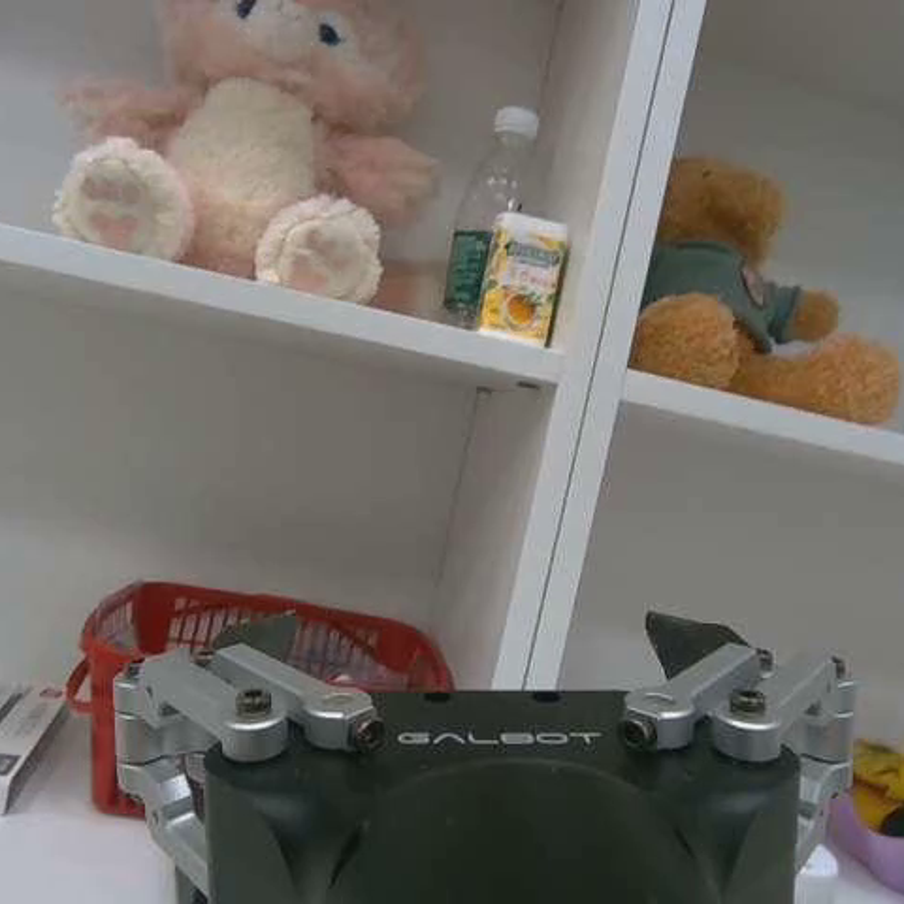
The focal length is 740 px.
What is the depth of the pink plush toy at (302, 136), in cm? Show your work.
Real size ≈ 23.5 cm
Opposite edges: (84, 87), (434, 166)
Size in the image = √((434 − 84)² + (166 − 87)²) = 359 px
Depth = focal length × real size / size in the image = 740 × 23.5 / 359 = 48.4 cm
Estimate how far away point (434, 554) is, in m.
0.661
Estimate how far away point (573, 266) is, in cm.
44.0
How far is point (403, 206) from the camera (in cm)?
52.1
